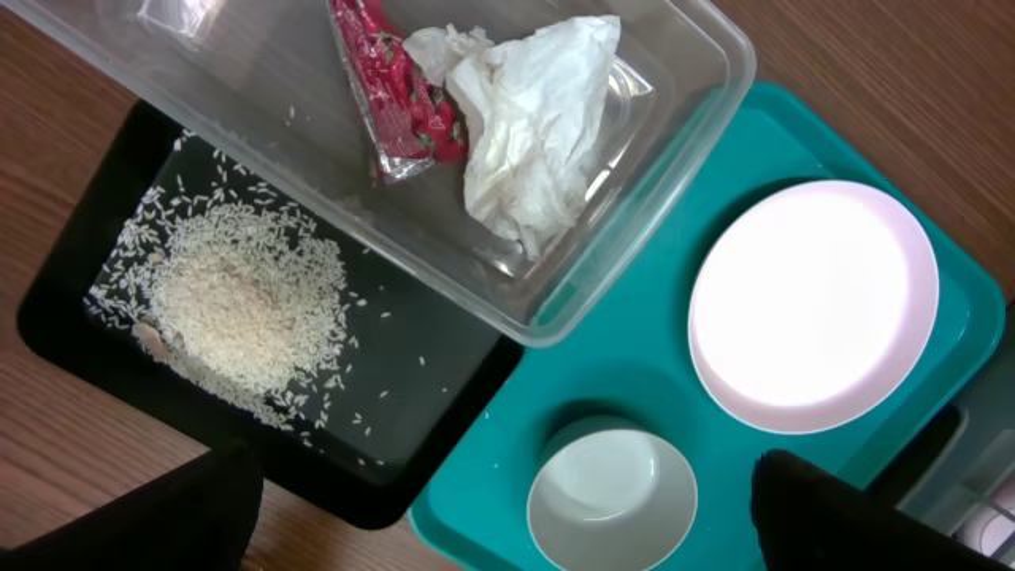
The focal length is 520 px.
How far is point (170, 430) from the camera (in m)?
0.376
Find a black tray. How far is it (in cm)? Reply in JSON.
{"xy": [368, 498], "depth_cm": 38.5}
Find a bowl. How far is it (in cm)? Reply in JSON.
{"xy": [815, 286], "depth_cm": 38.1}
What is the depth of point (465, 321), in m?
0.371
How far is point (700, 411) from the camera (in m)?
0.400
